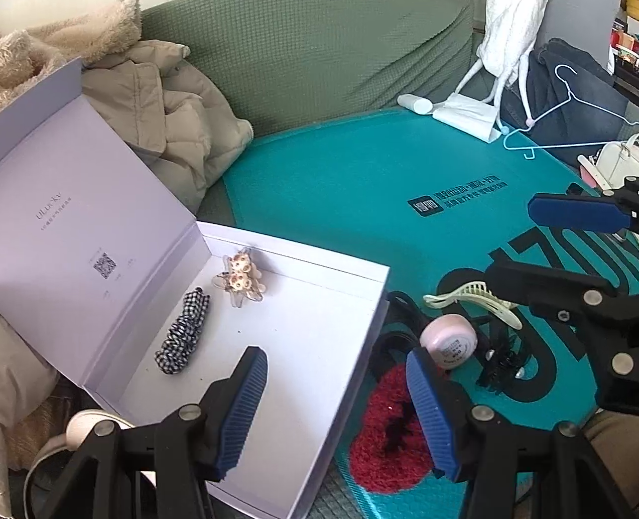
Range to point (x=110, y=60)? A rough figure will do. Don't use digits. three hundred twenty-four millimetres
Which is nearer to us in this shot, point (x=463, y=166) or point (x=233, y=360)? point (x=233, y=360)
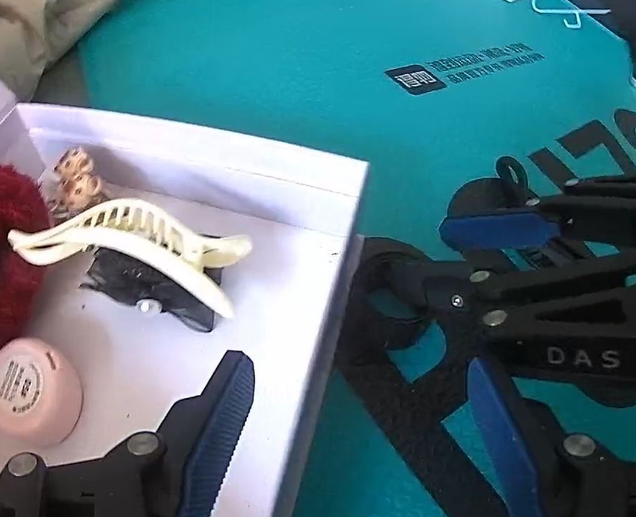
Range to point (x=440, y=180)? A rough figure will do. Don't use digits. two hundred sixty-six millimetres
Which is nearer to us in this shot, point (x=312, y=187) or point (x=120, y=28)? point (x=312, y=187)
